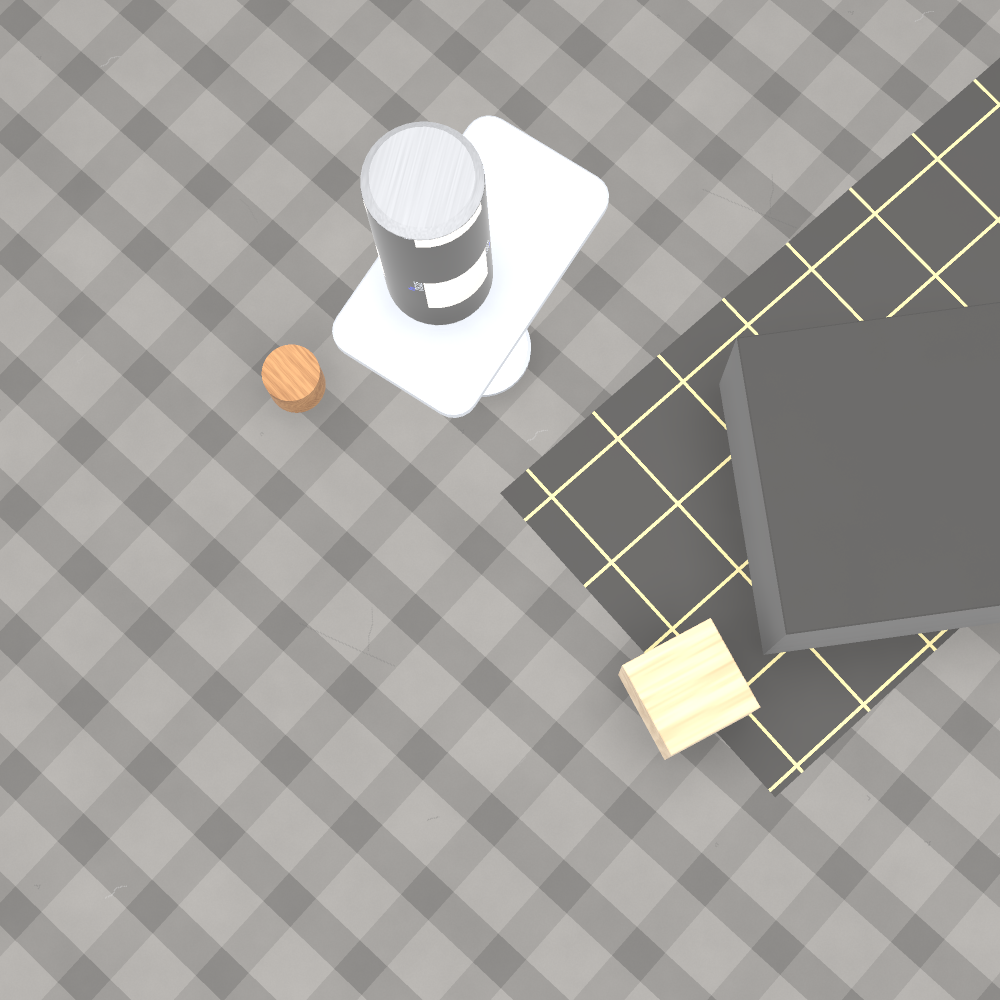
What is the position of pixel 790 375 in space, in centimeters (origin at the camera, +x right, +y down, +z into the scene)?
(15.2, -6.5, 94.0)

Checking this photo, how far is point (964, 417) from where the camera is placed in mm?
933

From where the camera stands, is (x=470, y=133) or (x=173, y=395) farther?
(x=173, y=395)

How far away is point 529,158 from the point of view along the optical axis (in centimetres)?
90.0

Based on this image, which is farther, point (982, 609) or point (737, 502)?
point (737, 502)

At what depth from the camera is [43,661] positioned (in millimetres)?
1019

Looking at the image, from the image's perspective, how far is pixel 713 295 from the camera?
1.05m

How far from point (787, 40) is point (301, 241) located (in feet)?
1.04

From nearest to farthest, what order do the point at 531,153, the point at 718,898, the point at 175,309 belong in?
the point at 531,153 → the point at 718,898 → the point at 175,309

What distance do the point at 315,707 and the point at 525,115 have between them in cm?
37.3

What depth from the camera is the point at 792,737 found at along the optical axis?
100.0 cm

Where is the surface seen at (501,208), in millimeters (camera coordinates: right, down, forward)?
(1, -146, 895)

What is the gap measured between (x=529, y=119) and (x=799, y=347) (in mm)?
242

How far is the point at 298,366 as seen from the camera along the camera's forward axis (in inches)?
40.13

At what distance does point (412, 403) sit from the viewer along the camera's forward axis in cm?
104.2

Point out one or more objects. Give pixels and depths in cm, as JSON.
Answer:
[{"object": "can", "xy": [429, 221], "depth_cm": 75.4}, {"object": "cube", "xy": [687, 688], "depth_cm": 95.3}]

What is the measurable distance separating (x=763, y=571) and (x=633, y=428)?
126mm

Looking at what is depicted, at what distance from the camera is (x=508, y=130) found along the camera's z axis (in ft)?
2.96
